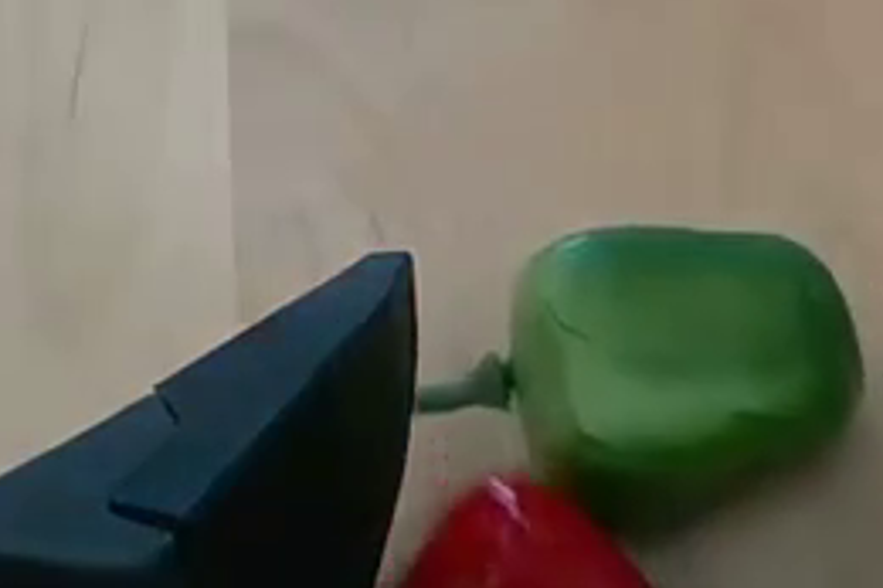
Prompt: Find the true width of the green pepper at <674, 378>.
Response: 0.032 m

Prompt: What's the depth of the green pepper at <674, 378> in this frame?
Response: 0.101 m

